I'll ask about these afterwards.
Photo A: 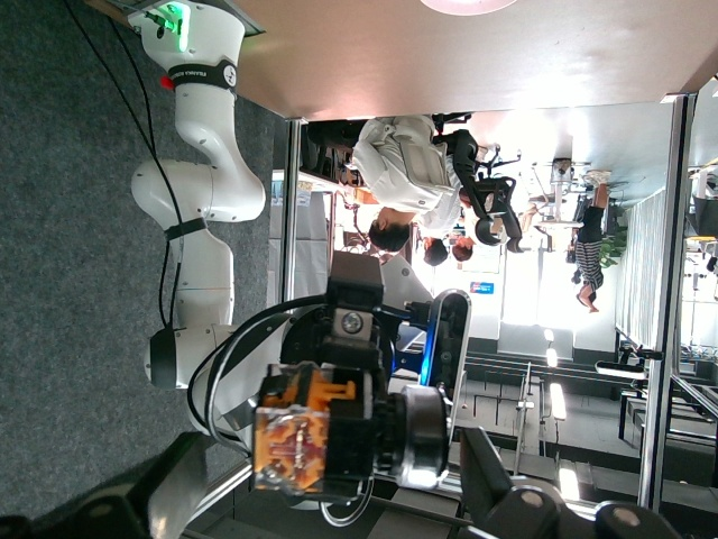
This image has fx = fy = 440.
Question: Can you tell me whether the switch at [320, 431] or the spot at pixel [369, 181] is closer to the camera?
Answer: The switch at [320, 431] is closer.

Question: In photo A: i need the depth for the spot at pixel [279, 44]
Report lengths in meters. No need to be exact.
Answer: Roughly 0.95 m from the viewpoint.

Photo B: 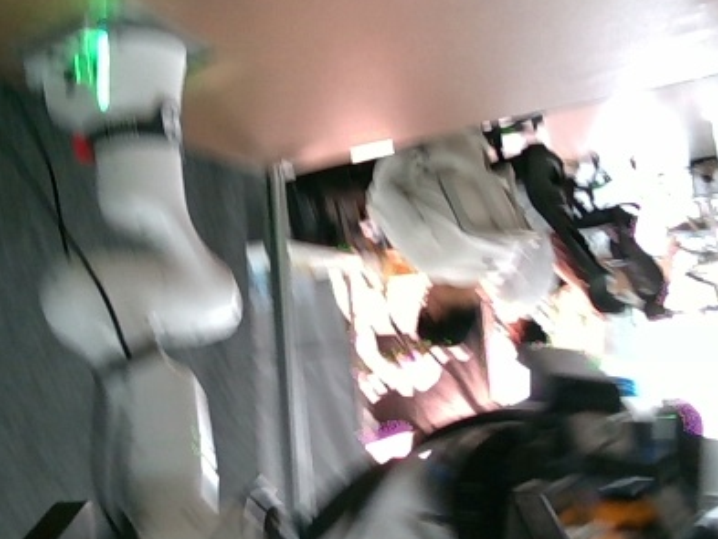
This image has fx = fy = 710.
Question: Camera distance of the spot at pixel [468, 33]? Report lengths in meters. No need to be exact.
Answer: 1.03 m from the camera.

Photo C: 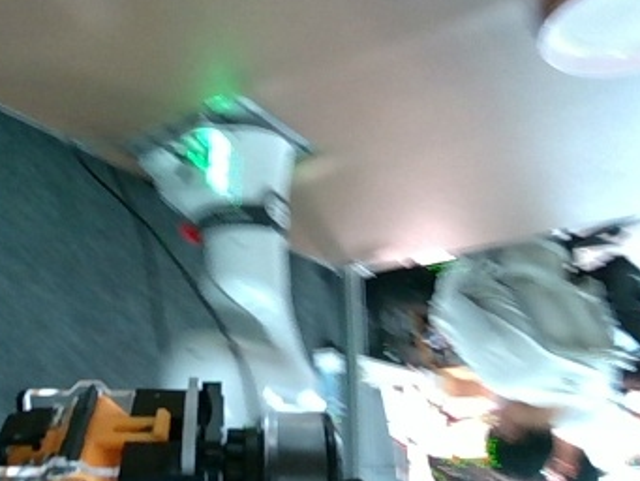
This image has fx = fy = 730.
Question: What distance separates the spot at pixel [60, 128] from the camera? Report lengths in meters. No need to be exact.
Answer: Estimated at 0.98 m.

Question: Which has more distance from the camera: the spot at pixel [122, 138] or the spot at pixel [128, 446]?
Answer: The spot at pixel [122, 138] is further.

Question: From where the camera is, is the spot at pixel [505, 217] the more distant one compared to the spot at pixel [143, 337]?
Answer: Yep.

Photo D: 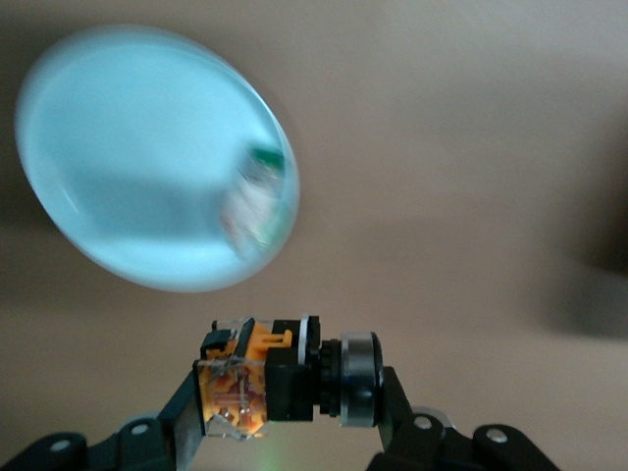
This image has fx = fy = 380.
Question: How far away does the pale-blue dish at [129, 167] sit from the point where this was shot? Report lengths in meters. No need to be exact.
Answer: 0.28 m, roughly.

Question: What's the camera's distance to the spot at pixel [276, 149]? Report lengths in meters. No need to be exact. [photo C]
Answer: Maybe 1.00 m.

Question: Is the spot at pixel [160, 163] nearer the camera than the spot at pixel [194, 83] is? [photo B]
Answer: Yep.

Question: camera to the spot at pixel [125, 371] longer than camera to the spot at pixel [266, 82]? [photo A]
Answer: Nope.

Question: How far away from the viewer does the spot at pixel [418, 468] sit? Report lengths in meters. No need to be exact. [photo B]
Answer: Roughly 0.34 m from the viewpoint.

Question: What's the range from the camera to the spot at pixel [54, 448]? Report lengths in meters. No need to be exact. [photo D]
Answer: About 0.10 m.

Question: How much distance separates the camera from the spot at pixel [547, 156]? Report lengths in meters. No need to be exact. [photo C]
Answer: I'd say 1.16 m.

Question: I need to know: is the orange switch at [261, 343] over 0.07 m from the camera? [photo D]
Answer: Yep.

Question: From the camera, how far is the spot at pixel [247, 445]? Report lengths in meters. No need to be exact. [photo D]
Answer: Close to 0.47 m.

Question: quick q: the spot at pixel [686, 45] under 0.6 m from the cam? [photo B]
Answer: Nope.

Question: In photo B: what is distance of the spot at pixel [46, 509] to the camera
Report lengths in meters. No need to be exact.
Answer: I'd estimate 1.02 m.

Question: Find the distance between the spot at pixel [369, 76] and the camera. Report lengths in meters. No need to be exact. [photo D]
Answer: Close to 0.26 m.

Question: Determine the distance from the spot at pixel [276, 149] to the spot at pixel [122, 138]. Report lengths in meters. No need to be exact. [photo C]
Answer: They're about 0.22 m apart.

